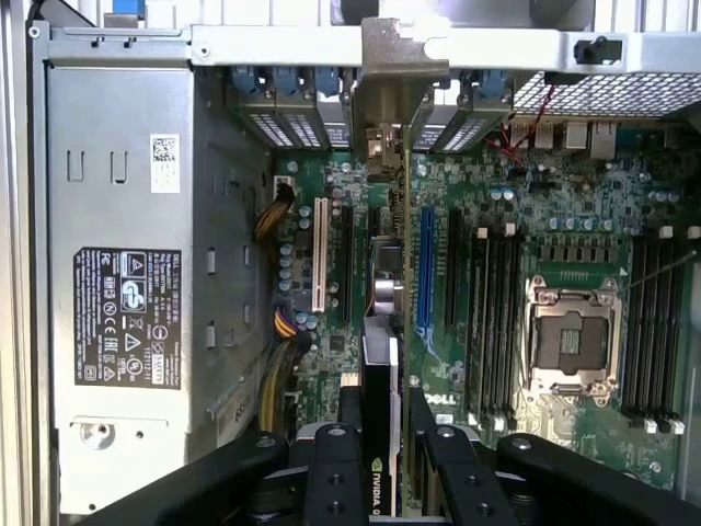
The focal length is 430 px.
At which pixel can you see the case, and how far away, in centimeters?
(285, 43), 18.3 centimeters

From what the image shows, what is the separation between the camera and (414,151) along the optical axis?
328 mm

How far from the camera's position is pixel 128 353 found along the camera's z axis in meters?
0.20

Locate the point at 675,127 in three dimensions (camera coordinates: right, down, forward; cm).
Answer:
(23.1, -10.0, 30.5)

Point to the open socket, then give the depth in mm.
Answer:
(575, 340), 334 mm

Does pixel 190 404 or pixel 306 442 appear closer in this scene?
pixel 306 442

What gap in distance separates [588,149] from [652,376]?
183mm

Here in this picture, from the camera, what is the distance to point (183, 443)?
0.20 metres

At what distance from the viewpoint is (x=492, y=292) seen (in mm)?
333

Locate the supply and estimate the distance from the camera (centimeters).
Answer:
(121, 274), 19.6 centimeters

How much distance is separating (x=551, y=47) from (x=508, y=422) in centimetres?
26.5

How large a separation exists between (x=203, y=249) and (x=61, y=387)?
92 mm

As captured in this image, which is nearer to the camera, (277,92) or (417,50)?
(417,50)

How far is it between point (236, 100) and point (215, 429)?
17.8 cm

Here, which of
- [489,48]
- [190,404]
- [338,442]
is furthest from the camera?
[190,404]

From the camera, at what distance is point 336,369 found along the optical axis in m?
0.34

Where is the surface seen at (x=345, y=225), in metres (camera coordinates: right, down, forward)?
(-0.004, -0.032, 0.331)

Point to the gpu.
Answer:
(387, 374)

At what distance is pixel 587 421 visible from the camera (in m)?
0.34

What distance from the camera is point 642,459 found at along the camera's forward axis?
1.115ft

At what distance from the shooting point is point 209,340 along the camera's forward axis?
0.22 m
